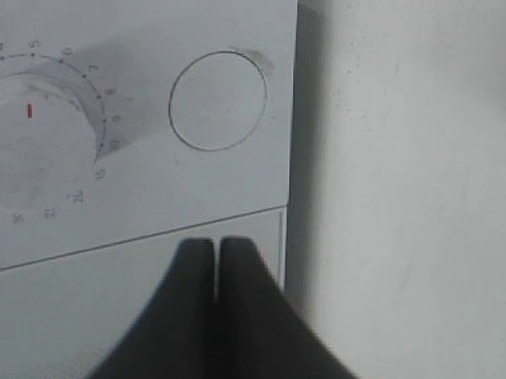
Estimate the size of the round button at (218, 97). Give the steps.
Physical span ~ 3.5 cm
Opposite edges: (218, 52), (218, 150)
Apparent span = 150 - 52 = 98 px
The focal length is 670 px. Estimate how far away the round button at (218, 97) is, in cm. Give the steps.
Distance = focal length * physical span / apparent span = 670 * 3.5 / 98 = 23.9 cm
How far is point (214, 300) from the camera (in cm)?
9.6
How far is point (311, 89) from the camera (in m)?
0.258
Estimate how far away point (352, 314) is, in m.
0.250
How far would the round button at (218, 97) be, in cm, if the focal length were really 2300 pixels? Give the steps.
Distance = focal length * physical span / apparent span = 2300 * 3.5 / 98 = 82.1 cm
